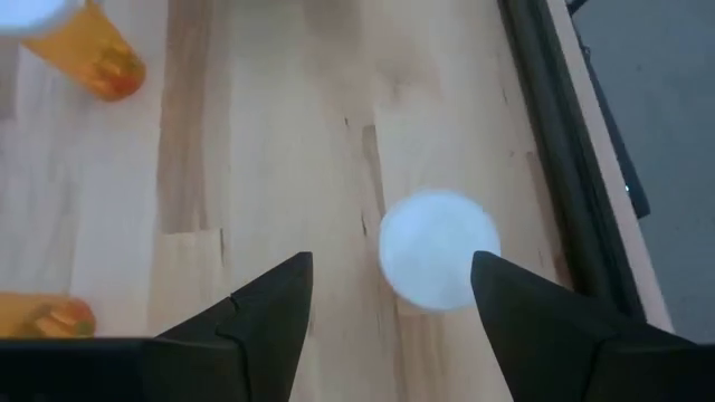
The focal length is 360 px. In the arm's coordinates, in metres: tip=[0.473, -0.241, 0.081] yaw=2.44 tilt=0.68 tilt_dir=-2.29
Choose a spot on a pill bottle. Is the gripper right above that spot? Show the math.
Pill bottle: pixel (438, 248)
Where the gripper would land: (387, 275)
Offset right in the picture ≈ 0.019 m
Offset up in the picture ≈ 0.009 m
Picture right, in the arm's axes = (cos(yaw), sin(yaw)) = (cos(2.44), sin(2.44)) = (-0.764, 0.645)
Picture up, in the arm's axes = (-sin(yaw), cos(yaw)) = (-0.645, -0.764)
Move = offset right · picture right + offset up · picture up = 0.019 · (-0.764, 0.645) + 0.009 · (-0.645, -0.764) = (-0.020, 0.005) m
New position = tip + move = (0.473, -0.241) + (-0.020, 0.005) = (0.453, -0.236) m
Length of the move = √((-0.020)² + 0.005²) = 0.021 m
Lined up (within 0.02 m)? 0.021 ≥ 0.02, so no
